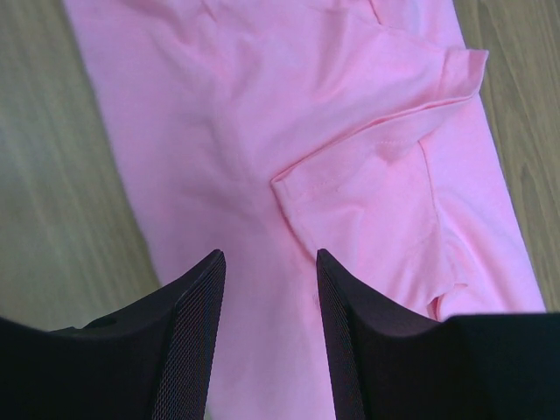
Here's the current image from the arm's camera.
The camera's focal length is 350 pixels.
Tell me the distance from the viewpoint to the t-shirt at (289, 114). Use cm. Reply in plain English. -> That's 19.8 centimetres.
dist the t-shirt at (289, 114) to the point at (216, 403) (cm)? Reply in plain English. -> They're about 16.8 centimetres apart.
Please tell me the depth of the point at (81, 151) as seen from the camera. Use cm. Reply in plain English. -> Somewhere near 17.3 centimetres.
distance the point at (457, 390) and the point at (81, 151)
Use cm. Reply in plain English. -> They're about 18.8 centimetres apart.
What depth does the camera see the point at (192, 242) at (cm)? Reply in plain English. -> Its depth is about 18.6 centimetres.
Determine whether the point at (457, 390) is located at a distance greater than 2 centimetres from the camera. (Y/N) -> Y
